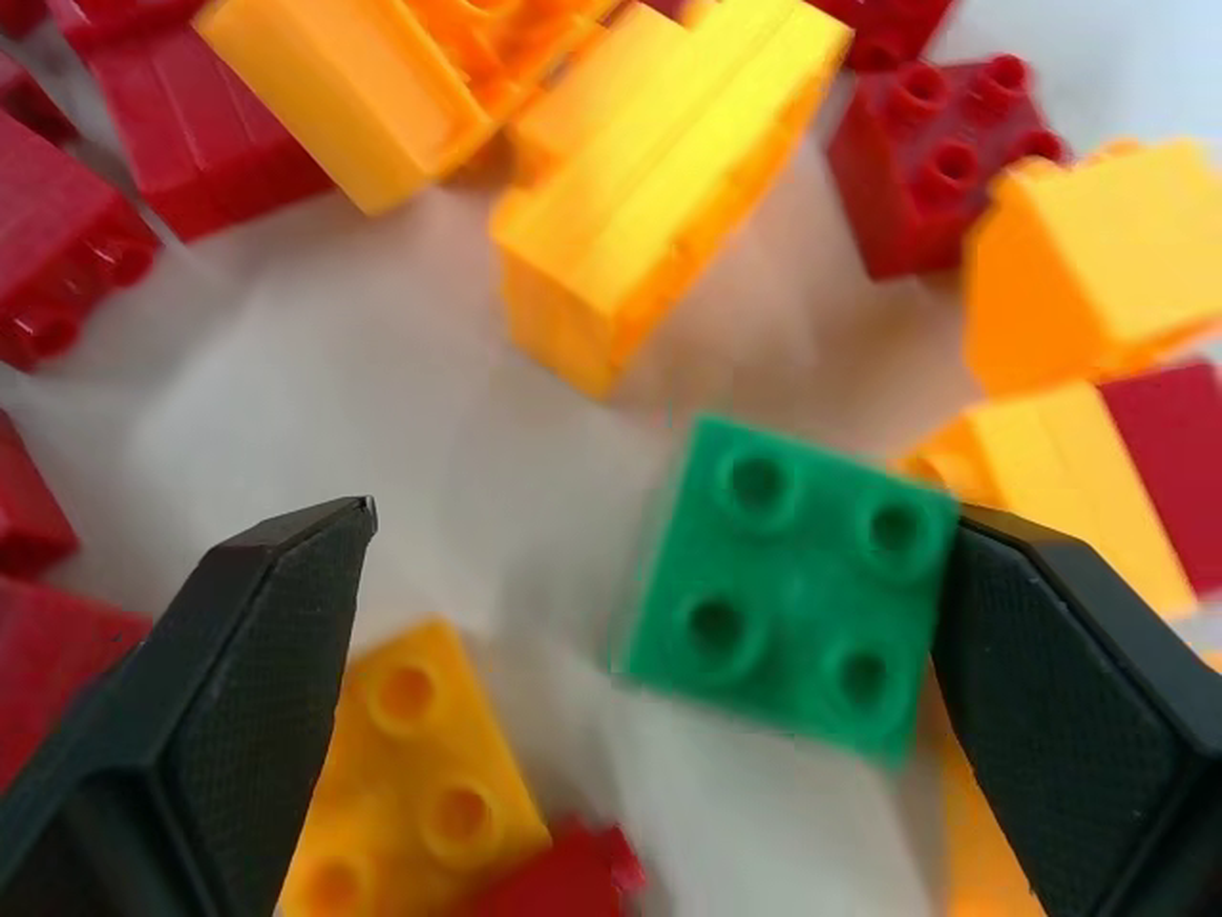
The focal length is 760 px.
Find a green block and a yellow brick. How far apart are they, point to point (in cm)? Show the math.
Green block: at (791, 583), depth ≈ 8.5 cm
Yellow brick: at (422, 810), depth ≈ 9.4 cm
Gap across the image ≈ 5.3 cm
Depth gap = 9.4 − 8.5 = 0.9 cm
Total distance = √(gap across the image² + depth gap²) = √(5.3² + 0.9²) = 5.4 cm
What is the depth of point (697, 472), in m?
0.089
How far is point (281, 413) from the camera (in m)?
0.121
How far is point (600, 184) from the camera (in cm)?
10.1
